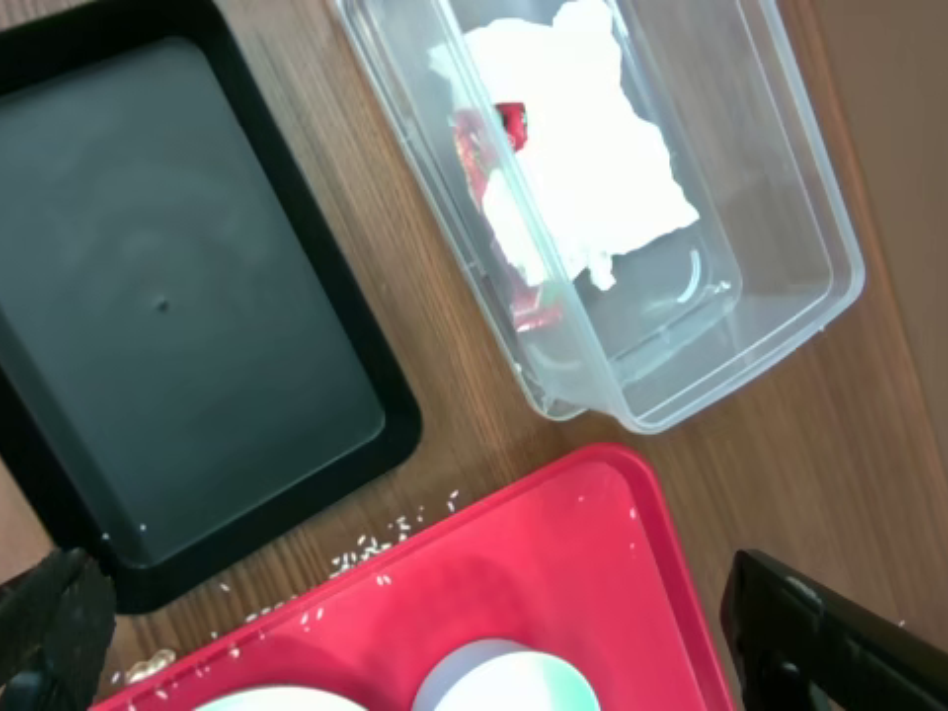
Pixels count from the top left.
In the camera on the hand, the black tray at (x=58, y=166) is how much up or down from the gripper center line in centimeters? Tell me briefly. Should be 1.6 cm up.
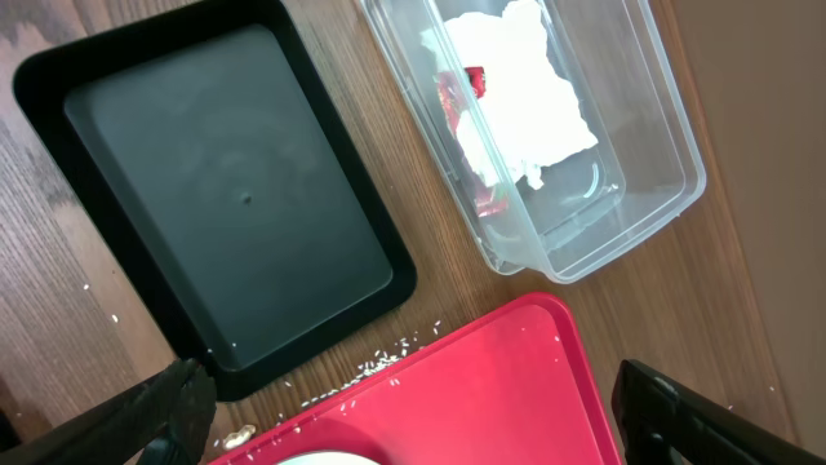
In the camera on the hand, the red serving tray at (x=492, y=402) is how much up or down from the gripper center line in centimeters? Tell me briefly. Should be 26.3 cm down.
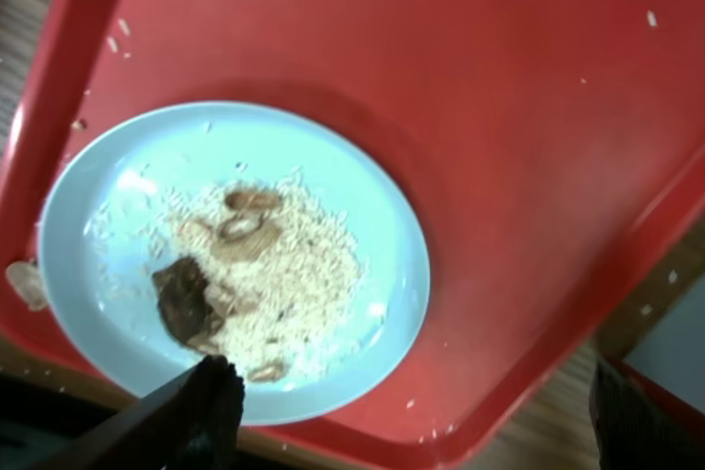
In the camera on the hand, the larger light blue plate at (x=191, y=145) is how much up or down from the gripper center line in centimeters? Tell me briefly. Should be 0.8 cm up.
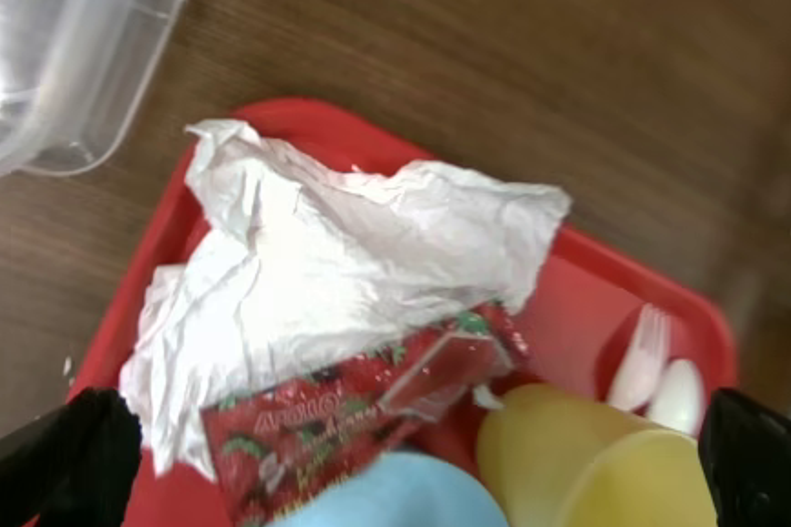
In the camera on the hand, the yellow cup is how much up or down from the gripper center line in centimeters? Tell me briefly. Should be 9.9 cm down.
